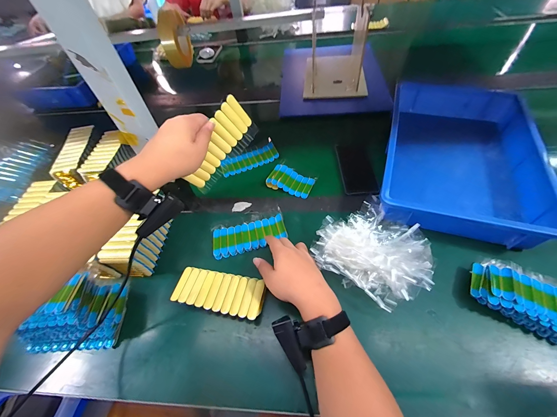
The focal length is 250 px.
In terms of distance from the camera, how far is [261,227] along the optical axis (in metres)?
0.536

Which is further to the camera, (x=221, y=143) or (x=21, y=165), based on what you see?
(x=21, y=165)

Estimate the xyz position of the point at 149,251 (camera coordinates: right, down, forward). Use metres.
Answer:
(-0.259, 0.086, 0.508)

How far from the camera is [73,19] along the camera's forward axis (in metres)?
0.310

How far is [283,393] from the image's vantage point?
1.217ft

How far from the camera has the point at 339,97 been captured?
82.1 centimetres

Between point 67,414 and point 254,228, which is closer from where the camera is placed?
point 254,228

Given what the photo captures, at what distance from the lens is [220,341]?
1.375 ft

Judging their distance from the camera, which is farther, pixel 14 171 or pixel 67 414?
pixel 67 414

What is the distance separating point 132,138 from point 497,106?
2.784 ft

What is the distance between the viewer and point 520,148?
56.1cm

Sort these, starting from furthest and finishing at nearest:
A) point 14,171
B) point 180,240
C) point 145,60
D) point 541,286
point 145,60 > point 14,171 > point 180,240 > point 541,286

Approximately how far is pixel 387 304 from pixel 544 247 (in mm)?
325

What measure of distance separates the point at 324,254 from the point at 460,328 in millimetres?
241

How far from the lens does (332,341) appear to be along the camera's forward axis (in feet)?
1.074

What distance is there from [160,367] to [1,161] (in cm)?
71.6

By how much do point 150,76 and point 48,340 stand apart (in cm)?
124.2

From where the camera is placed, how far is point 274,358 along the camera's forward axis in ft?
1.302

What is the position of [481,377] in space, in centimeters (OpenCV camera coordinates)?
(29.5, 24.6, 36.6)

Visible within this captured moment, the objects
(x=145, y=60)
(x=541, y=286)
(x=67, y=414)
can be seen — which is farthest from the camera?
(x=145, y=60)

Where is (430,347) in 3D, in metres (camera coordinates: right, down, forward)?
(0.238, 0.217, 0.394)

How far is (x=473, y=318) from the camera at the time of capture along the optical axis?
16.06 inches

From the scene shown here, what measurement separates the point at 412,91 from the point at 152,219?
0.720 meters
